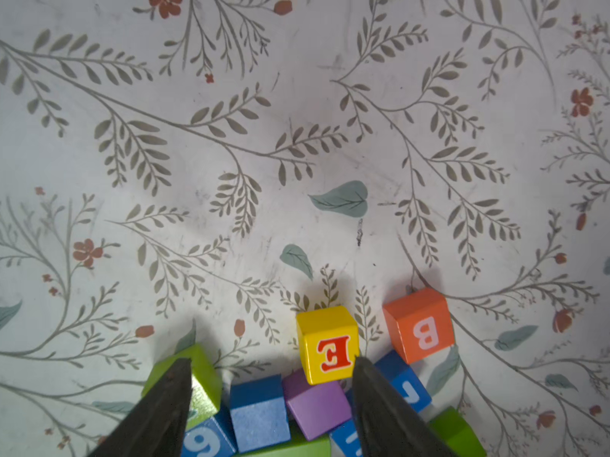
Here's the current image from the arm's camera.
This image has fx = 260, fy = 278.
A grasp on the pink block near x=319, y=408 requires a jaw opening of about 0.03 meters.
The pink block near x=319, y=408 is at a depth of 0.14 meters.
